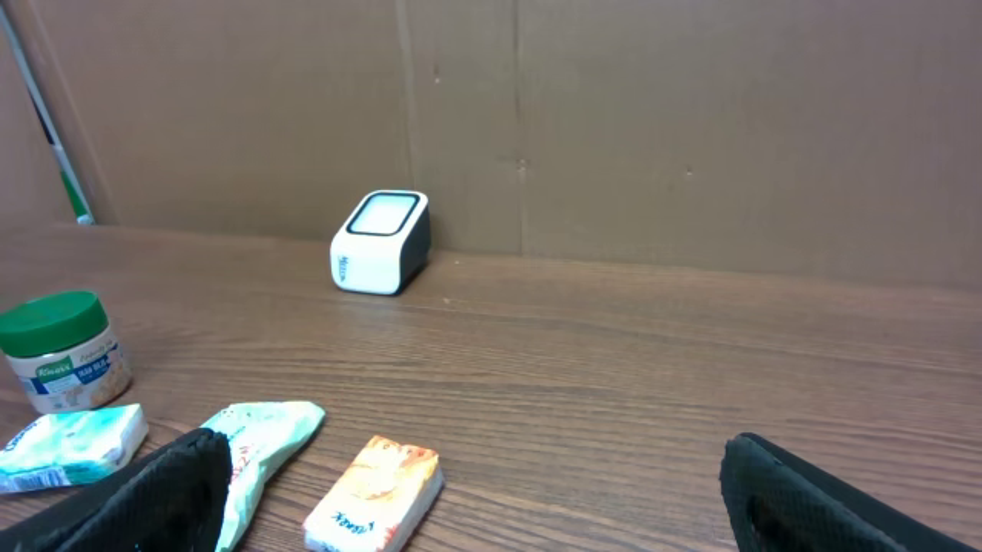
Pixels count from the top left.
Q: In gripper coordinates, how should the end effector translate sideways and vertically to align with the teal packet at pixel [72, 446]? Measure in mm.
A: left by 278 mm and down by 171 mm
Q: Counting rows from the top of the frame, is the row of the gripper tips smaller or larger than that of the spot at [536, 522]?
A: smaller
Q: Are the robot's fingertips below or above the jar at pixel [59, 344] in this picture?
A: below
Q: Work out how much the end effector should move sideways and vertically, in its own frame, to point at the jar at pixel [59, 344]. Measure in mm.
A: left by 324 mm and down by 131 mm
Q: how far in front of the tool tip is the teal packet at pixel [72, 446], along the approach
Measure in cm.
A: 18 cm
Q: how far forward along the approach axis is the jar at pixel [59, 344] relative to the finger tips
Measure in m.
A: 0.24 m
